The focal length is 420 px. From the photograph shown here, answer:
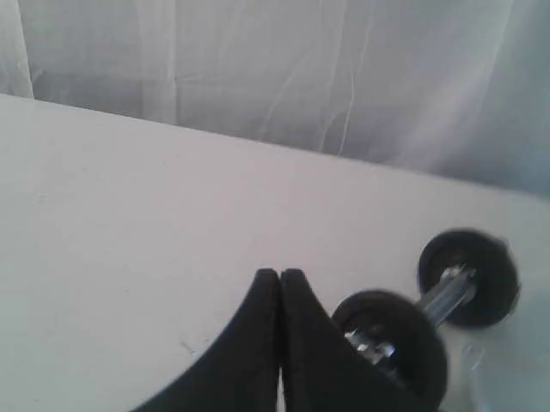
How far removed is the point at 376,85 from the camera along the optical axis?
64.5 centimetres

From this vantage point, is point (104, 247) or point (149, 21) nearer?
point (104, 247)

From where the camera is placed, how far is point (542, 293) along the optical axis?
0.506 meters

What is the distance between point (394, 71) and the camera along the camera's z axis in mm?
631

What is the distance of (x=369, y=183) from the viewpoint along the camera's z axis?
0.684m

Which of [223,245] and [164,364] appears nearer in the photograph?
[164,364]

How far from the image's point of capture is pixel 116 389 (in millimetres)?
285

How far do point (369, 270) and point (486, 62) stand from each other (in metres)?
0.355

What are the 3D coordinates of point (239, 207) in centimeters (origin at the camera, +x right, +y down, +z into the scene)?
(-4.3, 2.6, 53.4)

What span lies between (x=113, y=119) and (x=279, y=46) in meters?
0.290

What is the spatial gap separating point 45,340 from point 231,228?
224 mm

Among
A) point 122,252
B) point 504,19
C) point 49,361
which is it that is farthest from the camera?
point 504,19

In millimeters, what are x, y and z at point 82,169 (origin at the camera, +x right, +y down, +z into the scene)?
(-238, -22, 530)

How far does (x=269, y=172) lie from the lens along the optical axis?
0.641 meters

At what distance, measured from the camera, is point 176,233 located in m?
0.456

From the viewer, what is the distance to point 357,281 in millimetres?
453

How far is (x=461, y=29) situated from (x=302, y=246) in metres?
0.378
